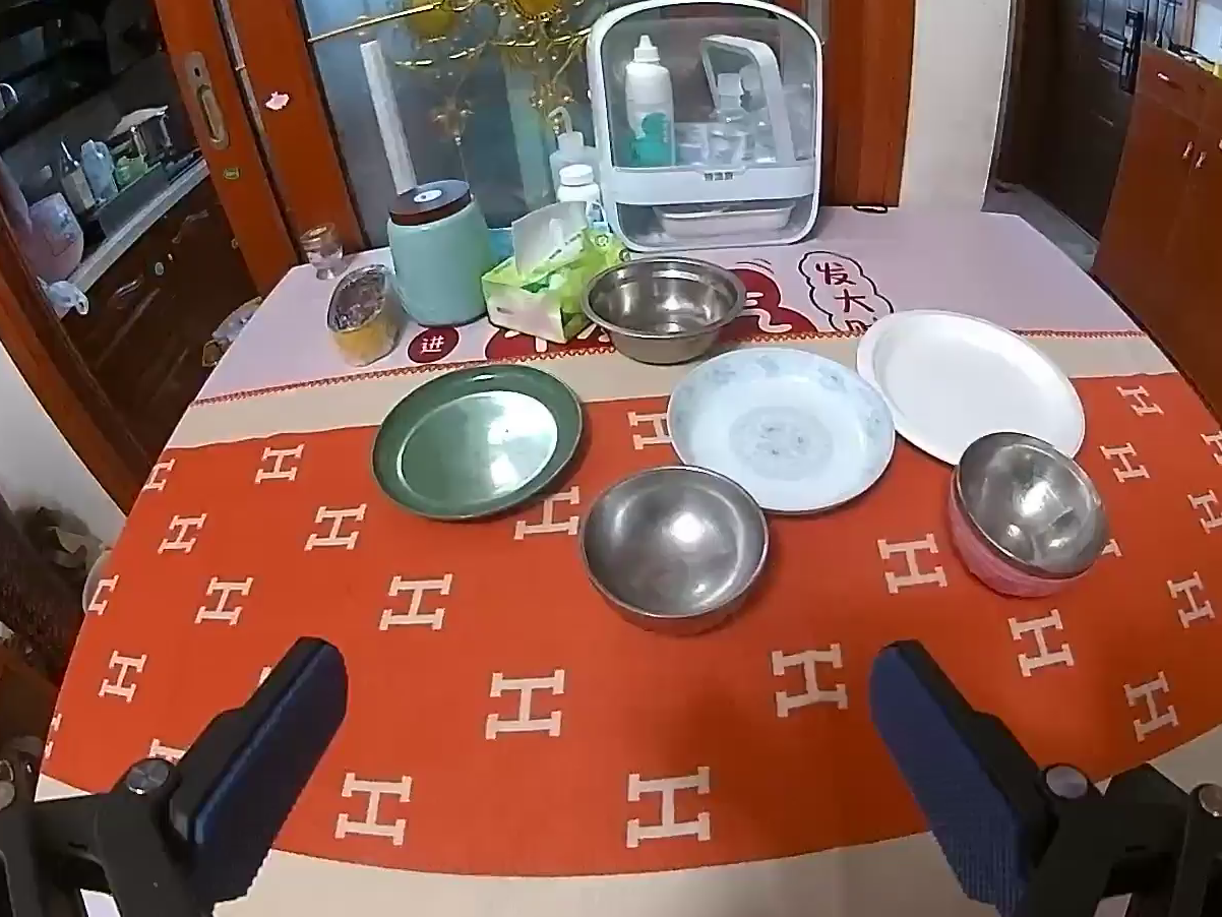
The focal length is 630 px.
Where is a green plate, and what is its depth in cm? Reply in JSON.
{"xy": [479, 442], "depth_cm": 51.8}
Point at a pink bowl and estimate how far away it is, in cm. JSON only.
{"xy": [1028, 513], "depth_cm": 36.8}
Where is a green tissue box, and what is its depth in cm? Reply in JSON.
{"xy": [550, 278], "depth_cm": 58.6}
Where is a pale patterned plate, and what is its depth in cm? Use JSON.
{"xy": [781, 430], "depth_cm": 49.0}
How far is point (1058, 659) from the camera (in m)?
0.327
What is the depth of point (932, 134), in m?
0.712
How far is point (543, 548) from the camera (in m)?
0.443
